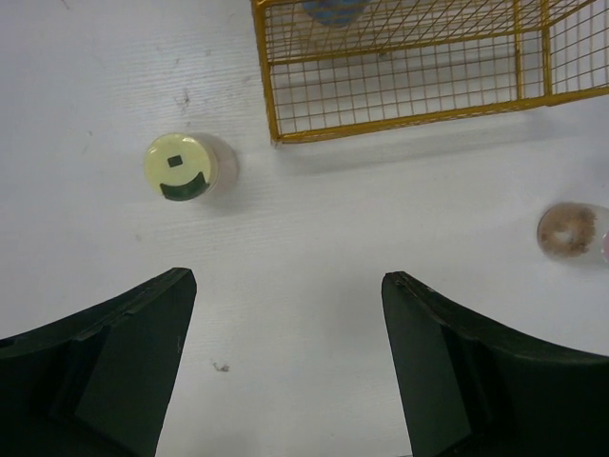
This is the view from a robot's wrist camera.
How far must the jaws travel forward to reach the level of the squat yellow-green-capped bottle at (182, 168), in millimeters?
~115mm.
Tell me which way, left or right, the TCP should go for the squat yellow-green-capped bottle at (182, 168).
Left.
